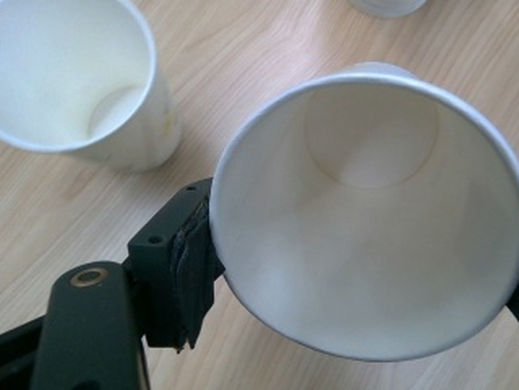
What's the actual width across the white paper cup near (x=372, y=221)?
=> about 7.1 centimetres
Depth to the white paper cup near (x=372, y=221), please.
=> about 13.9 centimetres
